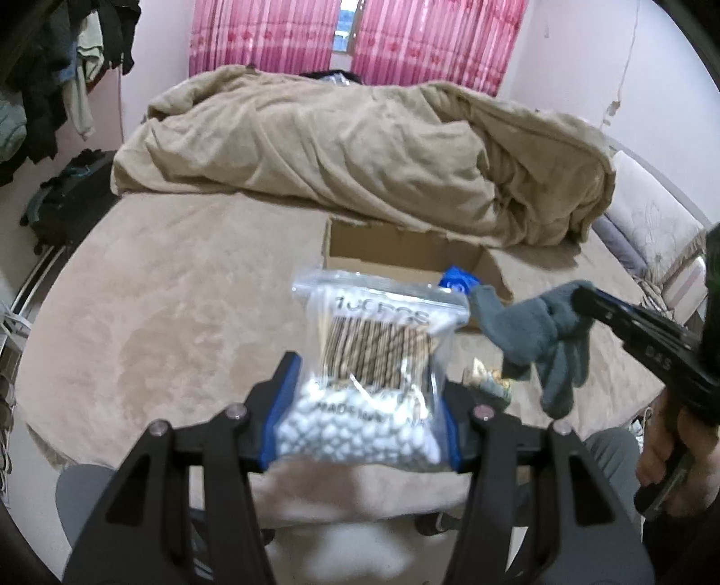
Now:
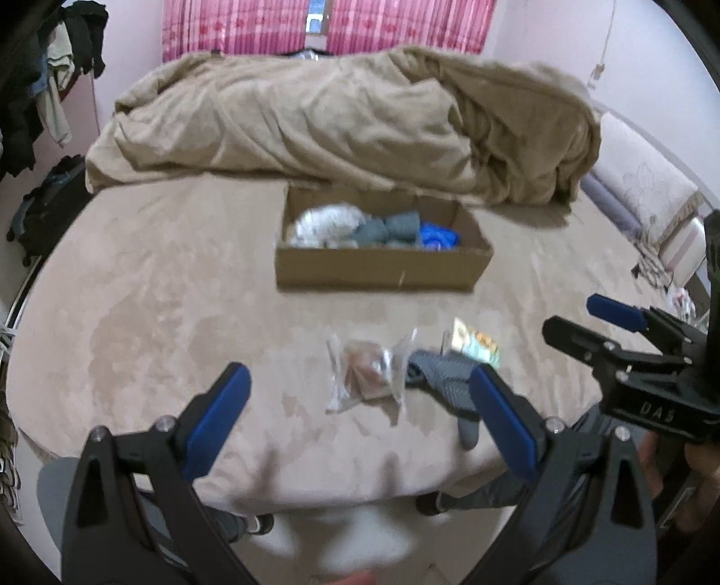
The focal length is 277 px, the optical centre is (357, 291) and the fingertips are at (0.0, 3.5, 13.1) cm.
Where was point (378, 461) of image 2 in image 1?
[403, 480]
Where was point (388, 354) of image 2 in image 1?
[417, 387]
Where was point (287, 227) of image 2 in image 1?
[329, 262]
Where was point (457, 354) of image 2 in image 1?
[476, 389]
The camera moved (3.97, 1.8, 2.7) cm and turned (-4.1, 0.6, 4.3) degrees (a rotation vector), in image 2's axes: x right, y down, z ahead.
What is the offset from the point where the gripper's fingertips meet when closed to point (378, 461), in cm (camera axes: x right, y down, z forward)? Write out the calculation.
In image 1: (403, 480)
Lens distortion: too large to triangulate
Depth ~ 21.6 cm
Right of the camera ~ 1.9 cm
Down from the camera ~ 15.3 cm
Offset = (right, down, depth) - fingertips = (1.9, 15.3, 21.6) - (0.0, 3.5, 13.1) = (1.9, 11.8, 8.5) cm
Between the fingers? no
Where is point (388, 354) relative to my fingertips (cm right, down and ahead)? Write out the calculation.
In image 1: (417, 387)
Lens distortion: too large to triangulate
Depth ~ 23.5 cm
Right of the camera = (x - centre x) * depth / focal length = (388 - 357) * 23.5 / 277 = 2.6 cm
Down from the camera = (y - centre y) * depth / focal length = (354 - 291) * 23.5 / 277 = 5.3 cm
Offset = (right, down, depth) - fingertips = (2.6, 5.3, 23.5) - (0.0, 3.5, 13.1) = (2.6, 1.8, 10.4) cm
Between the fingers? no
